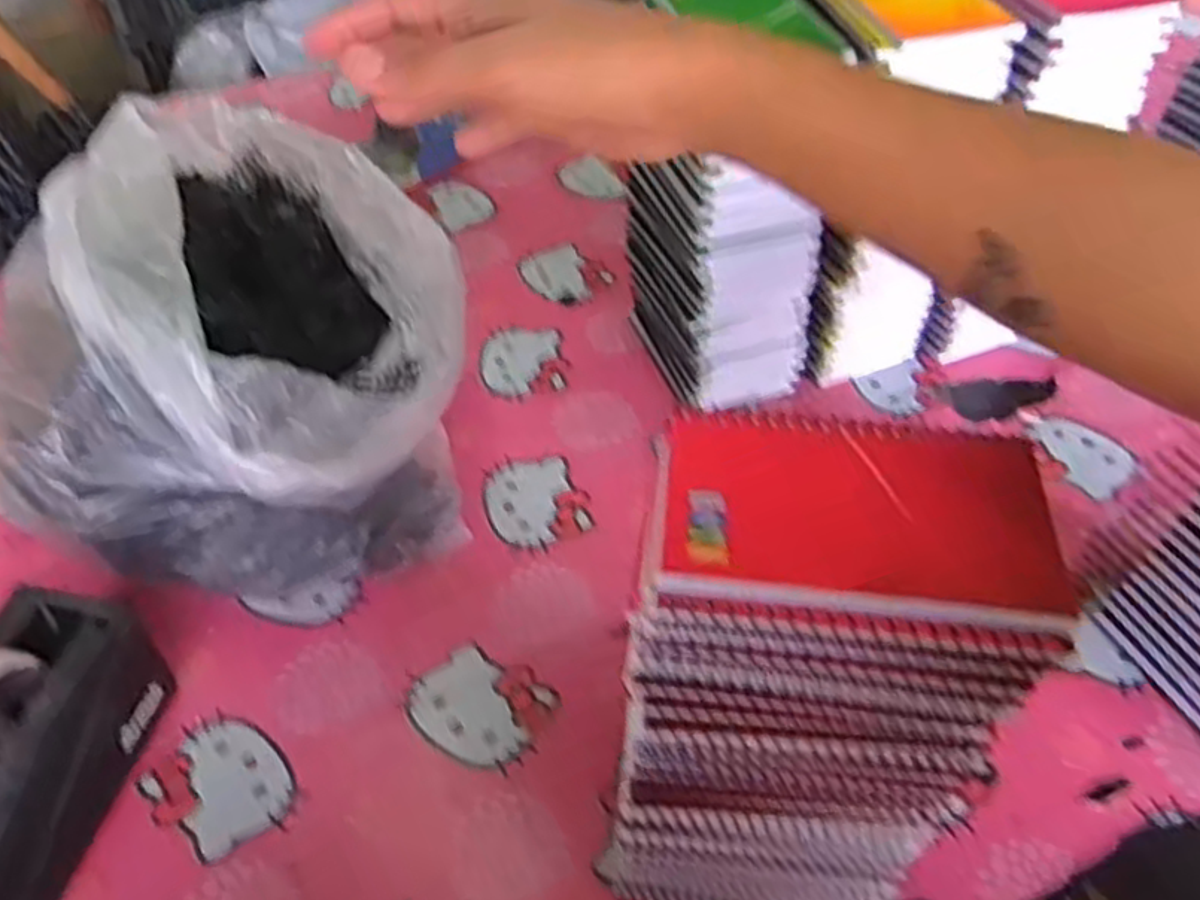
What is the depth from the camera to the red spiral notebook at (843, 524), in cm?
32.9
